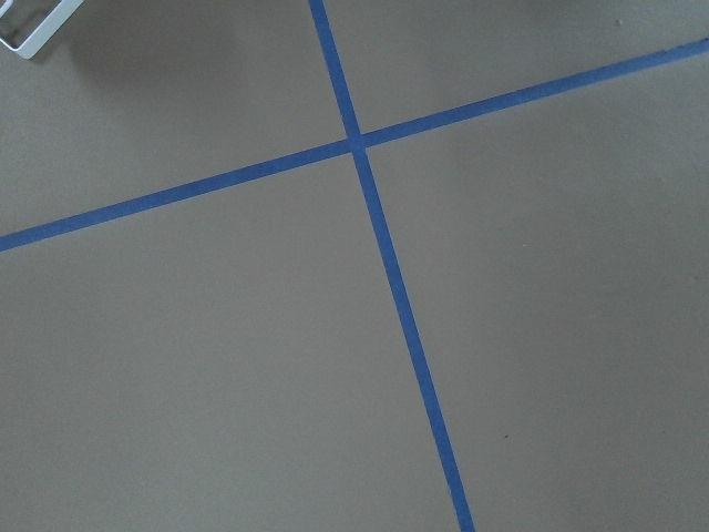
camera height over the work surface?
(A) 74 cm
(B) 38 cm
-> (B) 38 cm
